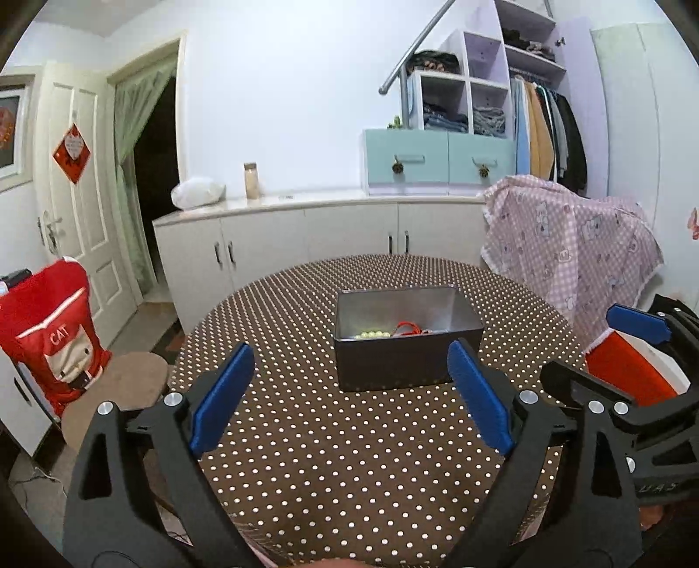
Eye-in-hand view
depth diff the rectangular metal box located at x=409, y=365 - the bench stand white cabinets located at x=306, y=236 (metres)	-0.854
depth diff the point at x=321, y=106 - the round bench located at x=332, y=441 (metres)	1.086
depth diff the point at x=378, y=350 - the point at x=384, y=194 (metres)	-0.896
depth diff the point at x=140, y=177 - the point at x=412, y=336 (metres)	1.529
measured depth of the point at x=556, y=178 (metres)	1.004
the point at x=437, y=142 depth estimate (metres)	1.046
